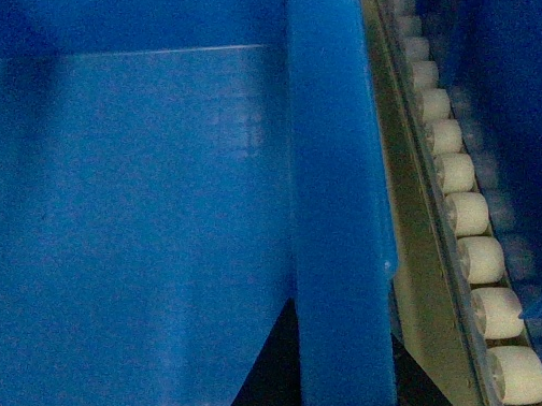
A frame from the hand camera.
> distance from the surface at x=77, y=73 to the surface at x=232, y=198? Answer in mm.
approx. 149 mm
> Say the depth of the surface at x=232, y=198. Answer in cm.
approx. 26.2 cm
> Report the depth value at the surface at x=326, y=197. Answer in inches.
approx. 2.9 in
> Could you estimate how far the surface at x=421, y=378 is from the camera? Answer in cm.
approx. 7.3 cm
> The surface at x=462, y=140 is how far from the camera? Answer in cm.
approx. 32.9 cm
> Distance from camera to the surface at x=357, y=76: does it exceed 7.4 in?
no
